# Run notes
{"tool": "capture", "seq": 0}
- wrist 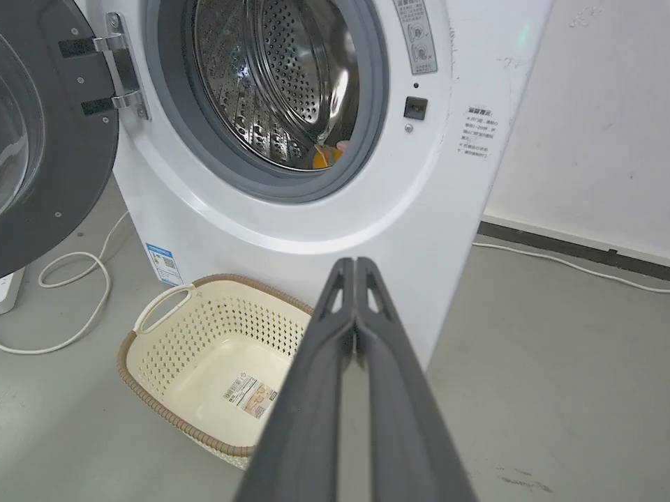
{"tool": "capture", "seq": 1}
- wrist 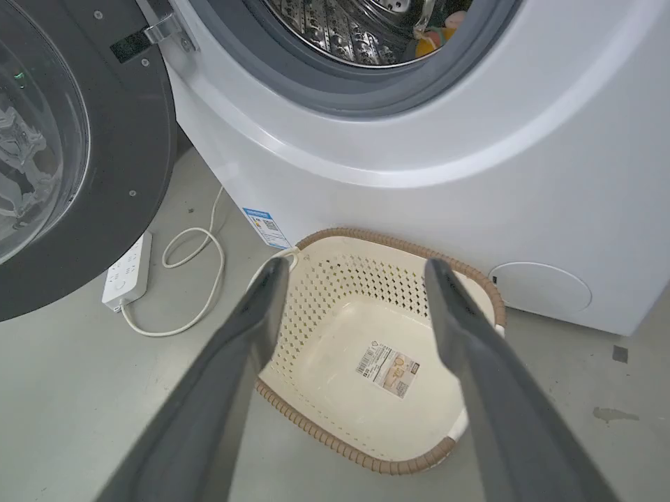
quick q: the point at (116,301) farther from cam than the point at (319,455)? Yes
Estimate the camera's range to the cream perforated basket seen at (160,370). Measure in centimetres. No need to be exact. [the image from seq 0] 58
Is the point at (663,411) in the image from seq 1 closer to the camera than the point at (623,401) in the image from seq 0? Yes
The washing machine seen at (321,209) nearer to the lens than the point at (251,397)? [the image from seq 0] Yes
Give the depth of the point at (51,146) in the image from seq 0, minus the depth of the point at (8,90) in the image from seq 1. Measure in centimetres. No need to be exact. 13
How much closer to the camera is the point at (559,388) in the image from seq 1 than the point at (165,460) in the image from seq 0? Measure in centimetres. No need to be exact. 11
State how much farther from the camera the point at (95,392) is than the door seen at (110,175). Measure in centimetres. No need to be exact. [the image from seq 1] 25
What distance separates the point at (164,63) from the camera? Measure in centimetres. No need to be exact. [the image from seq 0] 46
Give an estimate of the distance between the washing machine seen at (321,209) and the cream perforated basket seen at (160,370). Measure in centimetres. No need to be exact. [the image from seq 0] 39
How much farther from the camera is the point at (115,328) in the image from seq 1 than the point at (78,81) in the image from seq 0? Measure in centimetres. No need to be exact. 32
